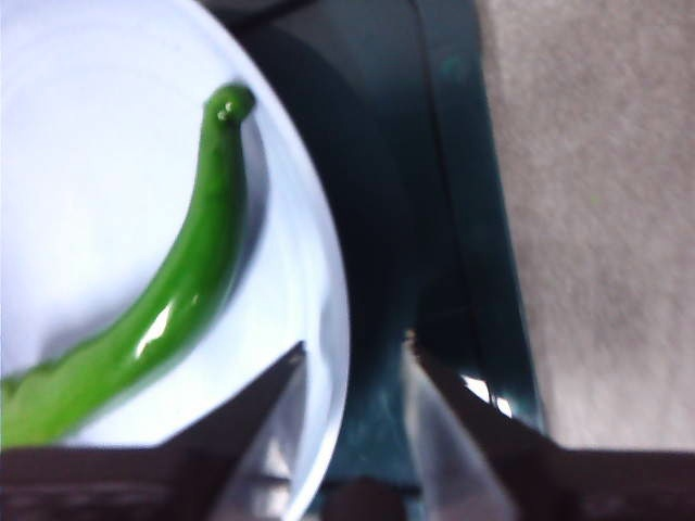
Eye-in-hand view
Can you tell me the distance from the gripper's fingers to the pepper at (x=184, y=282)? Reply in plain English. Distance is 53 millimetres.
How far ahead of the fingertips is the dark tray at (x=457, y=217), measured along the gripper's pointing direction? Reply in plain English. 10 millimetres along the approach axis.
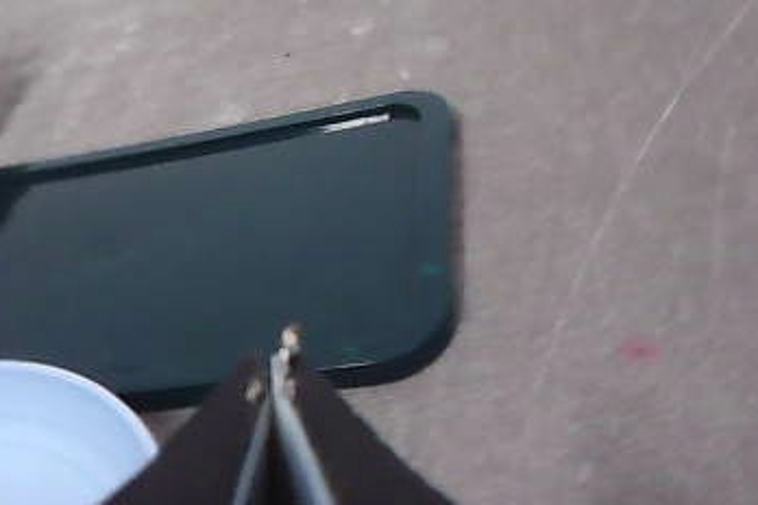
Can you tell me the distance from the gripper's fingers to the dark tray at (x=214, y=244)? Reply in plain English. Distance is 248 millimetres.
